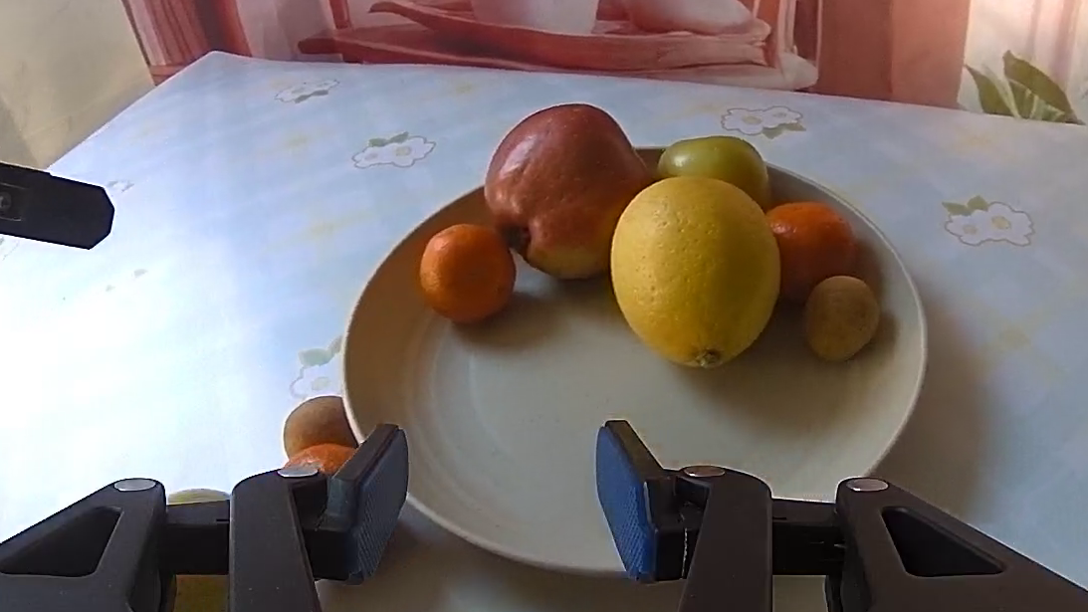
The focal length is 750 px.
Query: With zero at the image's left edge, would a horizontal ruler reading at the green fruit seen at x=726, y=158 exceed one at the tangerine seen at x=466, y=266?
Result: yes
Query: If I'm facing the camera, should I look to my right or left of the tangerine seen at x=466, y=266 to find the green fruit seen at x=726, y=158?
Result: left
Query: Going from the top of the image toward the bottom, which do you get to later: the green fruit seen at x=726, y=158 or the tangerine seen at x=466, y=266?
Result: the tangerine
